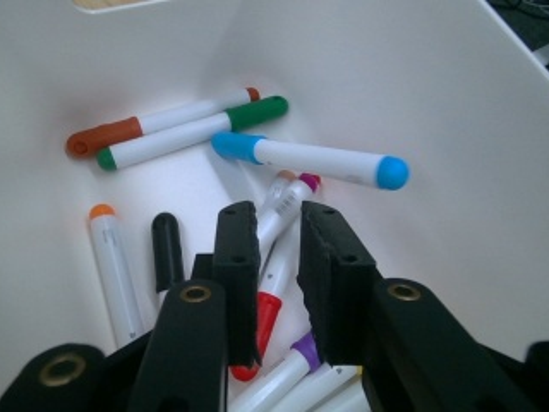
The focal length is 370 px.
Q: Between the light-blue marker at <311, 158> and the surface at <237, 328>, what's the distance in mm? Format: JSON
A: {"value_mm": 138}
Q: Find the distance between the surface at <486, 36> and the camera. Measure in mm. Format: JSON
A: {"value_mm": 152}
Q: how far between the surface at <129, 182> and the surface at <311, 79>
Measure in mm. Format: JSON
A: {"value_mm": 136}
Q: Checking: how far is the light-blue marker at <311, 158> from my camera right now in mm? Format: JSON
A: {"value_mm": 201}
